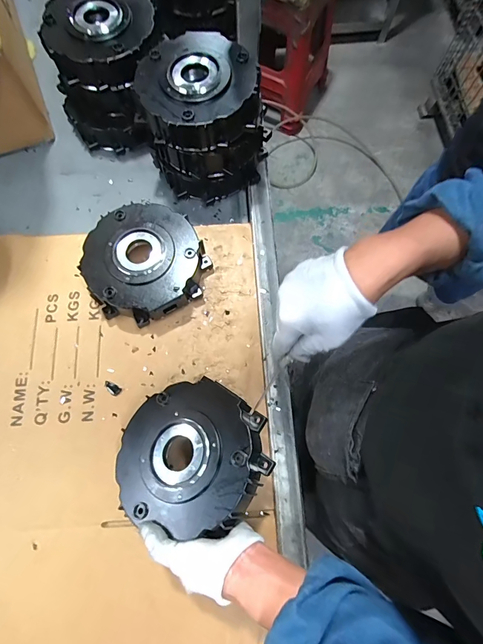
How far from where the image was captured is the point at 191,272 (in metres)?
0.488

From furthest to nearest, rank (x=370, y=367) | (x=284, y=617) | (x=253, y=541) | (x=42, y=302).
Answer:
(x=42, y=302), (x=370, y=367), (x=253, y=541), (x=284, y=617)

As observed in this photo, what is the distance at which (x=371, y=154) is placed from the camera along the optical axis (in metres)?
1.637

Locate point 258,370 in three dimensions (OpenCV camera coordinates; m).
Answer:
(0.025, 0.070, 0.492)

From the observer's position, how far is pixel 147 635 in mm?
407

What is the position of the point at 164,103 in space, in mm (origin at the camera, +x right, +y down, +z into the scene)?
(-103, -293, 457)

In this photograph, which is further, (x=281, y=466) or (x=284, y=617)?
(x=281, y=466)

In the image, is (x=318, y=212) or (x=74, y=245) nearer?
(x=74, y=245)

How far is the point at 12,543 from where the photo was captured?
0.435 metres

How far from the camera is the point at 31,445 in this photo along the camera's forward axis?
469 millimetres

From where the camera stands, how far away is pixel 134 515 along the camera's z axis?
374 mm

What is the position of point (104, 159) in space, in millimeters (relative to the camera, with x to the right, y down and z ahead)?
(-247, -293, 613)

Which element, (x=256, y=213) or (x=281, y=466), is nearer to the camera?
(x=281, y=466)

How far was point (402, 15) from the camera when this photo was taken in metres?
1.872

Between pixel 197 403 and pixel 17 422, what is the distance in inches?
10.62

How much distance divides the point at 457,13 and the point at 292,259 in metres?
1.743

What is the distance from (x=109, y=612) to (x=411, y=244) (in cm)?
53.0

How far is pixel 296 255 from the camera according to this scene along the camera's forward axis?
1455 millimetres

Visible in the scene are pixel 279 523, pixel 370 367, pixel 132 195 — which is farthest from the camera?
pixel 132 195

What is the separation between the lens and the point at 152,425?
41.5 cm

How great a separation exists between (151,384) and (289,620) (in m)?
0.311

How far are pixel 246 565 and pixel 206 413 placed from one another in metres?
0.155

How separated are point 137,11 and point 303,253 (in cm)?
104.9
